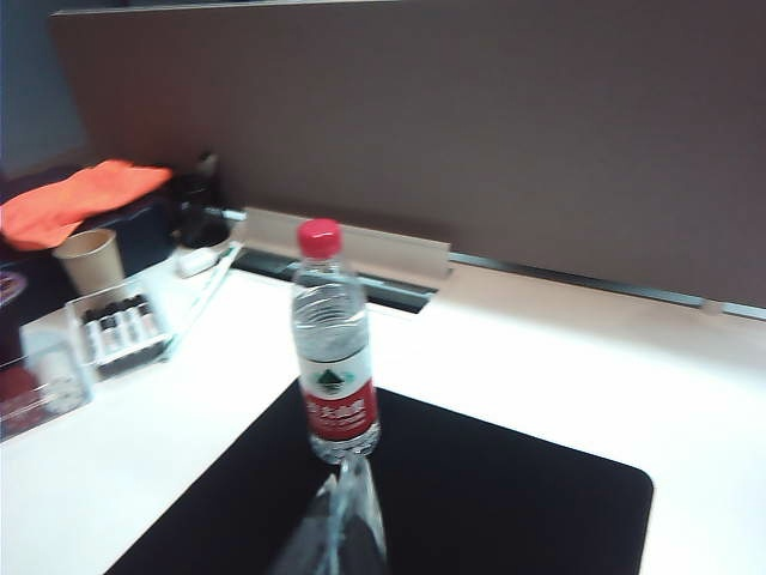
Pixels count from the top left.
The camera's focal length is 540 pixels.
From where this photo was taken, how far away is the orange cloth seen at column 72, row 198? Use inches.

32.0 in.

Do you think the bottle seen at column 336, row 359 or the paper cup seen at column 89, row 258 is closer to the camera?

The bottle.

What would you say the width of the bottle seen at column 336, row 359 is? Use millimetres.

59 mm.

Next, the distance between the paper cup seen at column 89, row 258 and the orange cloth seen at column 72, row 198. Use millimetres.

161 mm.

